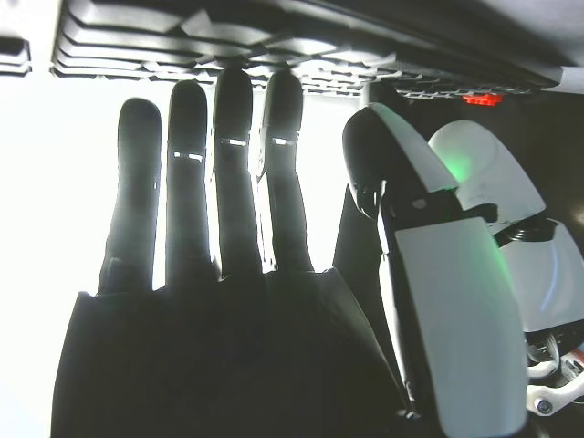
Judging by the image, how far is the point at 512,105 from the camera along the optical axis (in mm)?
493

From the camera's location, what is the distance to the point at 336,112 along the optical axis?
448 millimetres

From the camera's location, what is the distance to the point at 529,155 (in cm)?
48.2

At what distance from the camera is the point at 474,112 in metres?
0.522

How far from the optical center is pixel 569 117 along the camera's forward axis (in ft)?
1.489

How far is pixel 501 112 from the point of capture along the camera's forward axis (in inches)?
19.75
